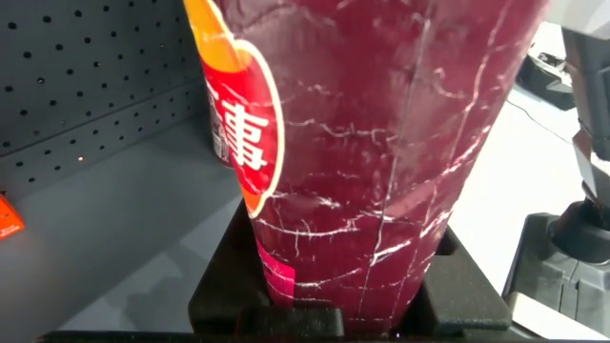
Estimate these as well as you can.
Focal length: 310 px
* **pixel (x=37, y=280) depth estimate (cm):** 25.8
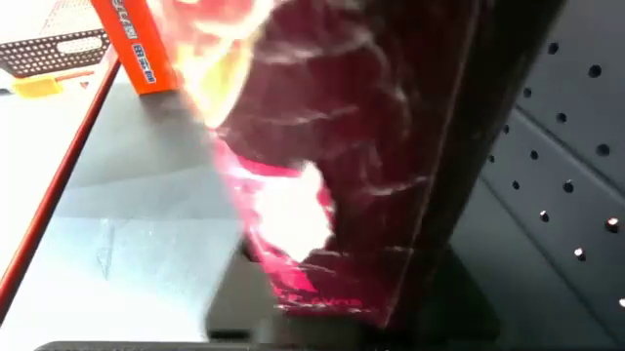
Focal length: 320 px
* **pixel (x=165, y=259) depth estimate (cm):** 19.1
